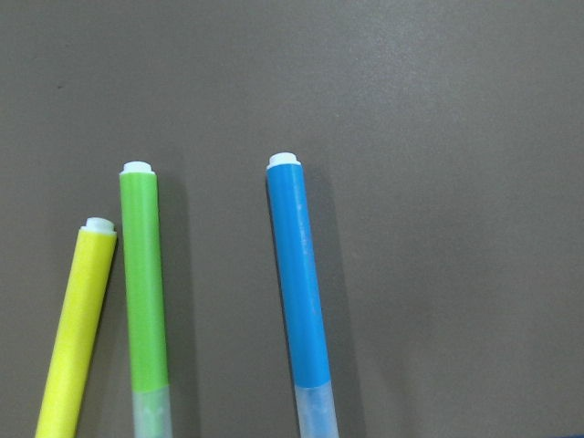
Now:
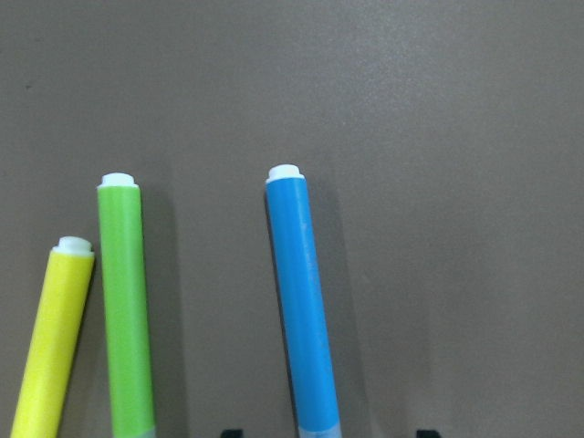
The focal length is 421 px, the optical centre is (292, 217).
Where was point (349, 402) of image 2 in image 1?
[340, 365]
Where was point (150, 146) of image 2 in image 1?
[165, 138]
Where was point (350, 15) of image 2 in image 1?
[344, 18]
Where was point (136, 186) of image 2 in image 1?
[153, 173]
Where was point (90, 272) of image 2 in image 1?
[113, 249]
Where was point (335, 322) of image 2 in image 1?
[328, 294]
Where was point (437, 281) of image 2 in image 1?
[421, 257]
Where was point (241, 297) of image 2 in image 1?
[245, 272]
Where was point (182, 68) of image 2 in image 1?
[193, 69]
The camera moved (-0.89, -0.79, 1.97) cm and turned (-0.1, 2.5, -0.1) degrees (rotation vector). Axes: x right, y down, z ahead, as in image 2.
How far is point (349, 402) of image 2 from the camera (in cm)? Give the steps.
Same point in image 1: (340, 365)
Lens distortion: small
Corrected for the turn = (340, 365) rotated by (0.1, -2.5, 0.1) degrees = (321, 364)
Disparity in y = 364 - 402 = -38 px
Pixels from centre = 364 - 217 = 147 px
Depth = (focal length × move down - pixels from centre × move ahead) / disparity = (421 × (-0.79) - 147 × 1.97) / (-38) = (-332.59 - 289.59) / (-38) = -622.18 / (-38) = 16.4 cm
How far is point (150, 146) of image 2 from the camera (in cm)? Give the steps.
Same point in image 1: (165, 138)
Lens distortion: small
Corrected for the turn = (165, 138) rotated by (0.1, -2.5, 0.1) degrees = (145, 136)
Disparity in y = 136 - 146 = -10 px
Pixels from centre = 136 - 217 = -81 px
Depth = (focal length × move down - pixels from centre × move ahead) / disparity = (421 × (-0.79) - (-81) × 1.97) / (-10) = (-332.59 - (-159.57)) / (-10) = -173.02 / (-10) = 17.3 cm
